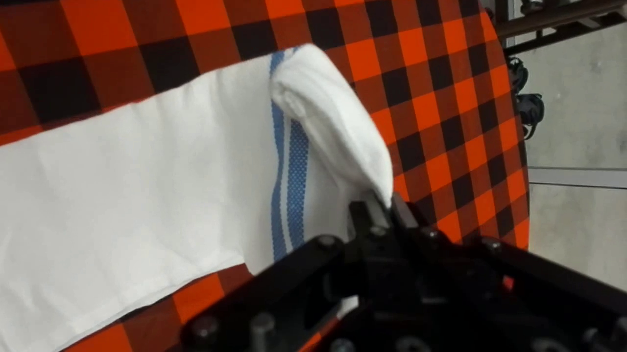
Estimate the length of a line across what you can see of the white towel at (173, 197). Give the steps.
Physical size ≈ 14.9 cm
Edges: (140, 103), (202, 275)
Apparent size = √((202 − 140)² + (275 − 103)²) = 183 px
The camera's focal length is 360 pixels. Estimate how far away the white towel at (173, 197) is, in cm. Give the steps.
Depth = focal length × physical size ÷ apparent size = 360 × 14.9 ÷ 183 = 29.3 cm
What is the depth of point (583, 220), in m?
2.28
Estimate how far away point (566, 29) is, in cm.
136.4
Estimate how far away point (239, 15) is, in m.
0.32
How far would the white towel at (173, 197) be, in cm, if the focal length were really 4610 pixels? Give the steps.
Depth = focal length × physical size ÷ apparent size = 4610 × 14.9 ÷ 183 = 375.3 cm
